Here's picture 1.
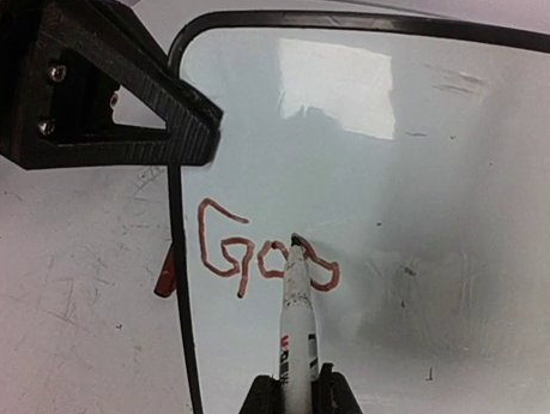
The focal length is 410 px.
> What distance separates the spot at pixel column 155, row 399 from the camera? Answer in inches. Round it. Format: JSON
{"value_in": 10}
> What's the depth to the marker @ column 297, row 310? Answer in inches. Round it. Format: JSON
{"value_in": 5}
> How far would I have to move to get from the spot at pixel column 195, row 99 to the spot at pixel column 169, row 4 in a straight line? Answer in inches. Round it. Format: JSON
{"value_in": 25}
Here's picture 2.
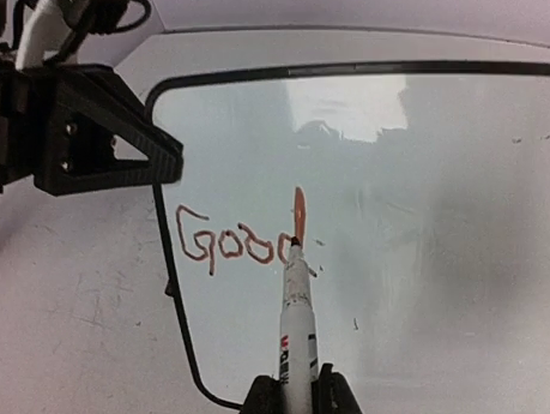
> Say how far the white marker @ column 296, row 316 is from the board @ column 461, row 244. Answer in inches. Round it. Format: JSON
{"value_in": 4}
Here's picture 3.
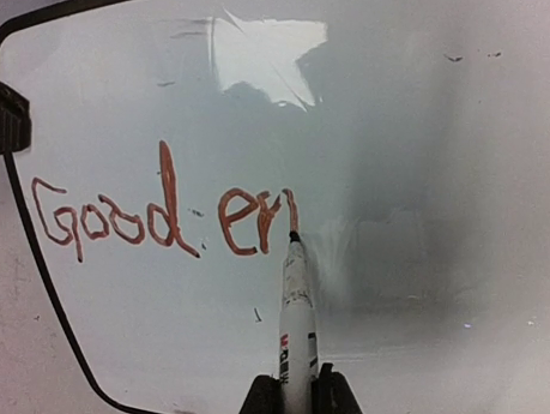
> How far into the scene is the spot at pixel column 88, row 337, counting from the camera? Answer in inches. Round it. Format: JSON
{"value_in": 8}
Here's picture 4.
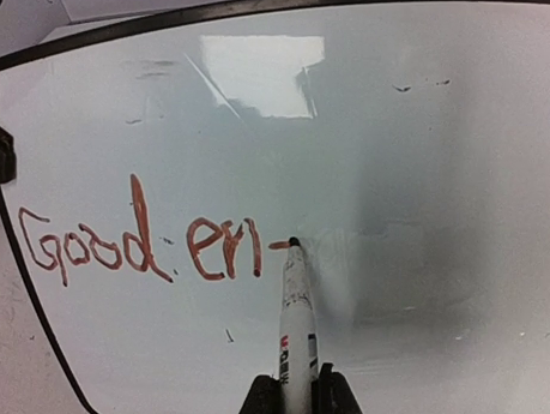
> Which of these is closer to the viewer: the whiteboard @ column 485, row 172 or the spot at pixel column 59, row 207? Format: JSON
{"value": "whiteboard @ column 485, row 172"}
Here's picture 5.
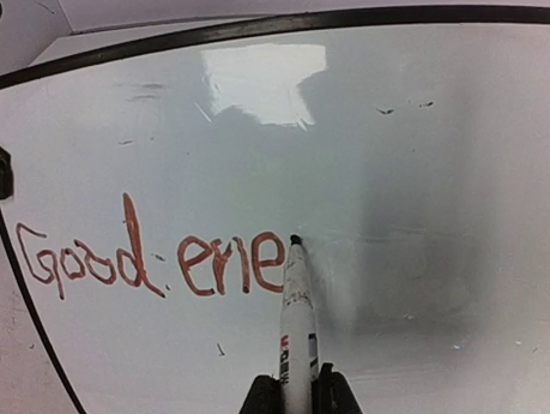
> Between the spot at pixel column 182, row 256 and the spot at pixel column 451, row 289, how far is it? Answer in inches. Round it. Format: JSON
{"value_in": 4}
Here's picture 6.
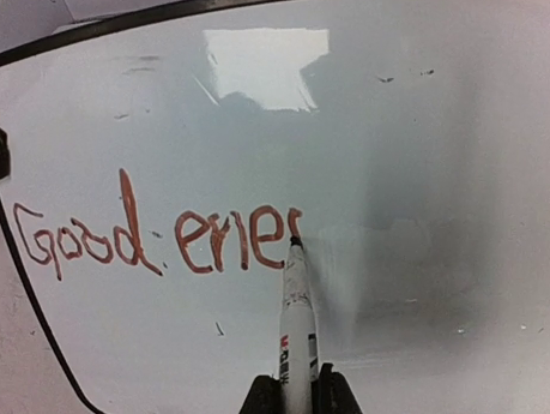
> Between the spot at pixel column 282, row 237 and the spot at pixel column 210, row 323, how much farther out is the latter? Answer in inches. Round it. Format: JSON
{"value_in": 1}
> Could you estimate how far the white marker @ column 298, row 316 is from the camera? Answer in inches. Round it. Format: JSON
{"value_in": 4}
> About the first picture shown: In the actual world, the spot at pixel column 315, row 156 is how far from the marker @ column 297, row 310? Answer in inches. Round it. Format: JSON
{"value_in": 2}
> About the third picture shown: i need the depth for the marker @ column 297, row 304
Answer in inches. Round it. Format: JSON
{"value_in": 5}
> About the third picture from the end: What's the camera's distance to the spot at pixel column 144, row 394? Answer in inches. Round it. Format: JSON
{"value_in": 8}
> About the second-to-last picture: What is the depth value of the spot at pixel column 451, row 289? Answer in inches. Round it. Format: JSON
{"value_in": 6}
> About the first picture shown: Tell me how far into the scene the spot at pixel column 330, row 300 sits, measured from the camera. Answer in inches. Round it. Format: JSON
{"value_in": 6}
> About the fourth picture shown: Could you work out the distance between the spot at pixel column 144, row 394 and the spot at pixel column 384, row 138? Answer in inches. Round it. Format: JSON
{"value_in": 7}
